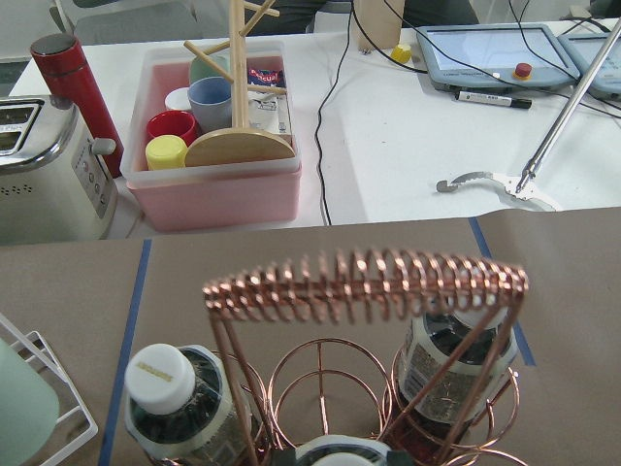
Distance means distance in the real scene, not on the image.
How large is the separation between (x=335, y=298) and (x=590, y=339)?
44.7cm

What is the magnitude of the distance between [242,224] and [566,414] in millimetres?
472

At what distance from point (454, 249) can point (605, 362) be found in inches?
7.31

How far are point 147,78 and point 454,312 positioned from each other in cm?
68.7

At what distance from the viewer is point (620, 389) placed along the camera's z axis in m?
0.424

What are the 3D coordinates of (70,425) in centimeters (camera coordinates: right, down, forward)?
(-21.8, 17.2, 40.8)

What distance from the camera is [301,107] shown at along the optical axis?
35.05 inches

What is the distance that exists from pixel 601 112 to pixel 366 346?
740 millimetres

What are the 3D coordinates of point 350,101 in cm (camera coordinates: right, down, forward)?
(7.9, -26.7, 90.0)

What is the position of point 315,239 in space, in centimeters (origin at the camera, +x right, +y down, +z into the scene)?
(0.6, 0.4, 54.5)

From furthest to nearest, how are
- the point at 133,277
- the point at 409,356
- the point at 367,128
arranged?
the point at 367,128
the point at 133,277
the point at 409,356

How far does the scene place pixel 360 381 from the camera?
0.430 metres

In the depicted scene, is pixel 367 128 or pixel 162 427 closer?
pixel 162 427

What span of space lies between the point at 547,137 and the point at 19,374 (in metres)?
0.802

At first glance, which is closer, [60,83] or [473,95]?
[60,83]

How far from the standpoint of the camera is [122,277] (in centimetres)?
51.3

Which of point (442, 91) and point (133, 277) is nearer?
point (133, 277)

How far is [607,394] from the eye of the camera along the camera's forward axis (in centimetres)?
42.2

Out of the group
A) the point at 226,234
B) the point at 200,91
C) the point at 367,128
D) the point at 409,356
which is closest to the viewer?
the point at 409,356

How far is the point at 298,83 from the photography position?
0.942 metres

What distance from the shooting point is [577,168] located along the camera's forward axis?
2.526 ft

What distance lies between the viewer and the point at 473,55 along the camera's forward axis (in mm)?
940

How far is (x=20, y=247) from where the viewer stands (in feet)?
1.777
